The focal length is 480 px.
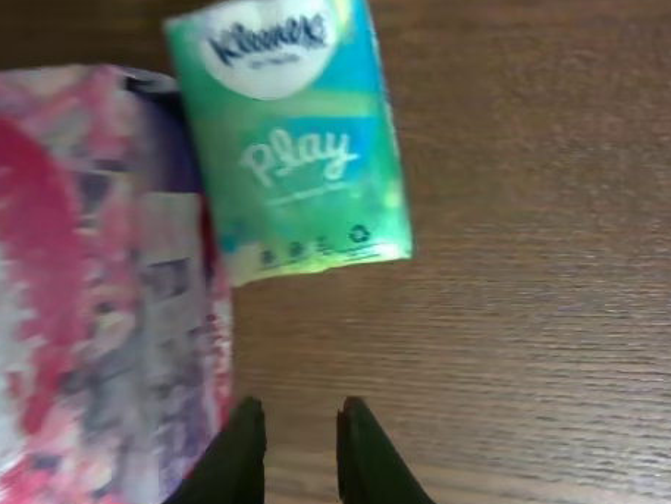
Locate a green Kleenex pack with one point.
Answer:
(292, 132)

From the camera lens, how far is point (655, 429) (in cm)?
14.9

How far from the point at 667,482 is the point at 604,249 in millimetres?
73

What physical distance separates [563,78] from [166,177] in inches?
4.49

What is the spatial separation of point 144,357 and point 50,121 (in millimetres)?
59

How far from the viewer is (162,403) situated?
0.360 ft

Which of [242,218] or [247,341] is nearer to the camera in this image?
[242,218]

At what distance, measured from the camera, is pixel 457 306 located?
0.152 m

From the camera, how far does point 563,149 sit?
0.471 ft

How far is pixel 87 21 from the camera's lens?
15.7cm

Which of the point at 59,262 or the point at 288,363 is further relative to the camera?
the point at 288,363

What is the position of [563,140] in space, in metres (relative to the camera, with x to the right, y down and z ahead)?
(0.066, -0.032, 0.143)

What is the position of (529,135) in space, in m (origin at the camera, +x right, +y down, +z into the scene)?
(0.056, -0.034, 0.144)

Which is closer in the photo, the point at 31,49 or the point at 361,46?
the point at 361,46

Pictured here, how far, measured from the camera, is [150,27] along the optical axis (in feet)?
0.506

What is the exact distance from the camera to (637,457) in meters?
0.151

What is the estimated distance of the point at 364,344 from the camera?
15.8 cm

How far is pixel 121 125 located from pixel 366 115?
5.9 centimetres
